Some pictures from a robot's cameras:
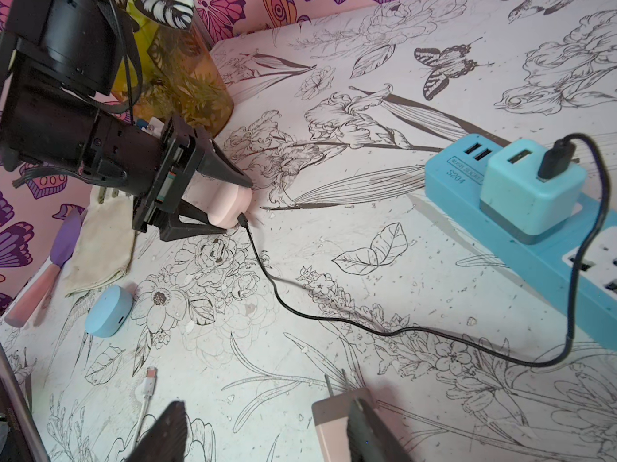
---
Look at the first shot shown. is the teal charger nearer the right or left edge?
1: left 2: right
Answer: 2
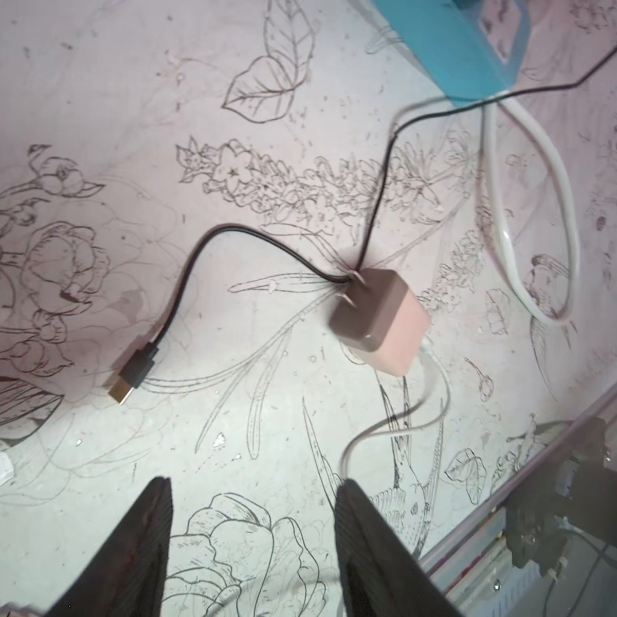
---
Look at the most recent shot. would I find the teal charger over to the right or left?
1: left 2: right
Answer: 2
